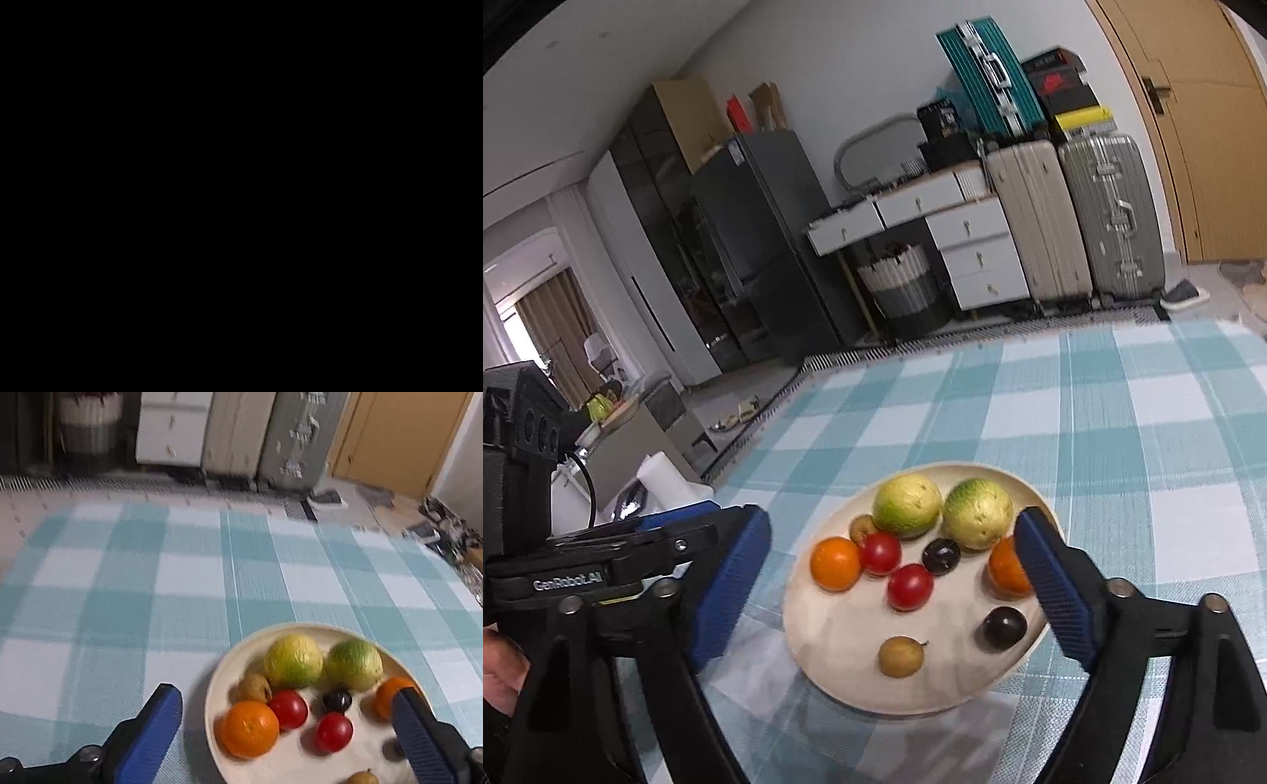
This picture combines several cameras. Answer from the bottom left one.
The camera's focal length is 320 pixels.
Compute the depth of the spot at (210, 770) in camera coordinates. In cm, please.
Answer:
about 20.4 cm
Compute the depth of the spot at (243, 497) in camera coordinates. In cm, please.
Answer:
about 157.2 cm
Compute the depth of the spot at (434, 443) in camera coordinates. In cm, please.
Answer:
about 191.0 cm
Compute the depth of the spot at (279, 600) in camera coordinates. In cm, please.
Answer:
about 35.7 cm
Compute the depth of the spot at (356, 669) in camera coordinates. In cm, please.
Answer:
about 24.1 cm
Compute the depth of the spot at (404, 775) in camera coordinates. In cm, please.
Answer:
about 20.5 cm
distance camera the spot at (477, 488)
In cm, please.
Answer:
about 173.1 cm
